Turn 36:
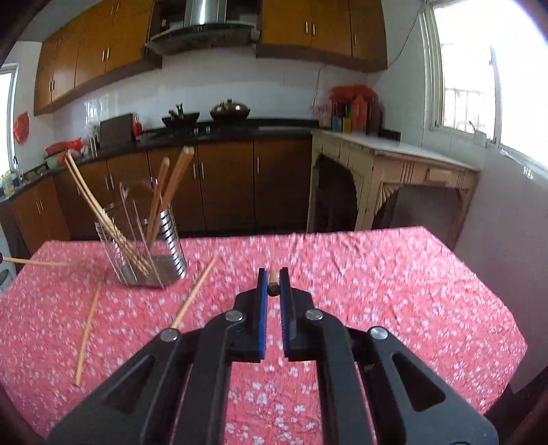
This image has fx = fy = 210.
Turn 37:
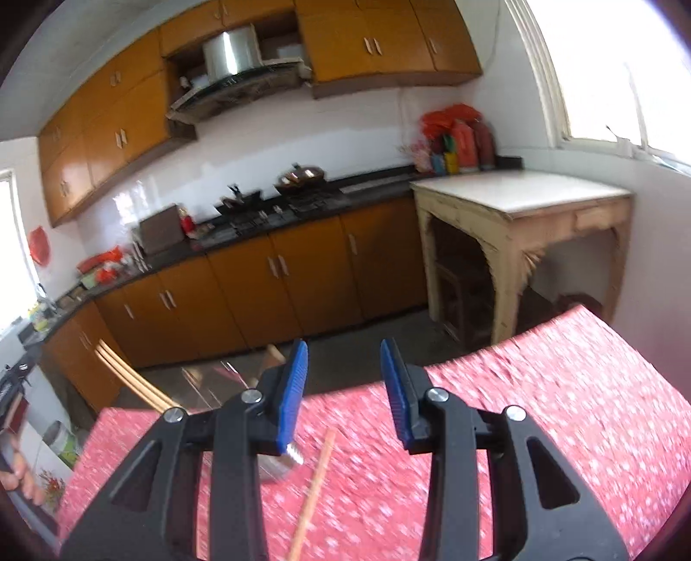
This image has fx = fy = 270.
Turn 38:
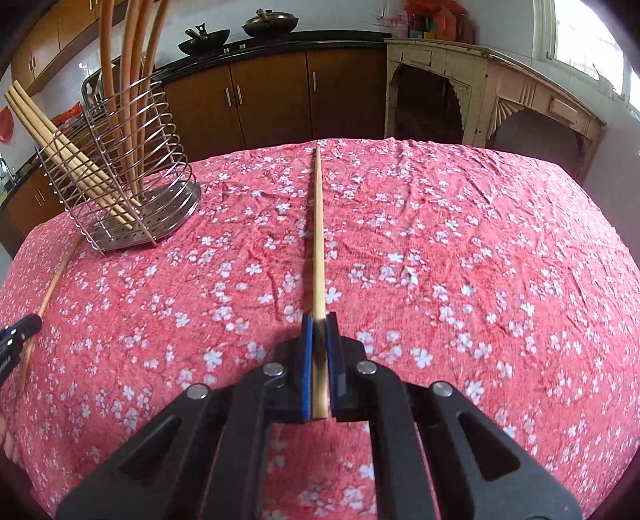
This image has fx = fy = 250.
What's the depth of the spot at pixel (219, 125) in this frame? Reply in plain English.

107.8 cm from the camera.

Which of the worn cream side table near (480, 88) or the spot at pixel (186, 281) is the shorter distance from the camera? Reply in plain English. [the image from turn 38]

Closer: the spot at pixel (186, 281)

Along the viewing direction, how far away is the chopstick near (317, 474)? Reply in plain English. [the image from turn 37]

The camera is 28.5 cm from the chopstick near (317, 474).

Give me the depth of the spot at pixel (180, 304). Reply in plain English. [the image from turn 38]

Close to 14.0 cm.

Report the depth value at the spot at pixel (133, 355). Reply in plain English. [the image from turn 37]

Maybe 150.4 cm.

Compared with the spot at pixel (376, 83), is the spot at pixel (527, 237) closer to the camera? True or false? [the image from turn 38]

true

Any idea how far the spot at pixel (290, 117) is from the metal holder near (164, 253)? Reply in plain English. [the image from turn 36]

They're about 180.5 cm apart.

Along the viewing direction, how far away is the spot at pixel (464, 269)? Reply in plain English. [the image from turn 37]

Close to 105.2 cm.

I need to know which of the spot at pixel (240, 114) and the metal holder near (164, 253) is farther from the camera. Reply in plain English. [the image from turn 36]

The spot at pixel (240, 114) is the more distant one.

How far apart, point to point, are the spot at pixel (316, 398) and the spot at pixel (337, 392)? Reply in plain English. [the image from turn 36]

It's about 19.5 cm.

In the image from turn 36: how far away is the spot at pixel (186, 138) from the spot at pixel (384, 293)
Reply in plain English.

I'd say 138.4 cm.

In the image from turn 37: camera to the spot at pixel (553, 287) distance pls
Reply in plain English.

Its depth is about 123.8 cm.

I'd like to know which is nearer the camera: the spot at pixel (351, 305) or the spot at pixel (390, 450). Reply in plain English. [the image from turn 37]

The spot at pixel (390, 450) is the nearer one.

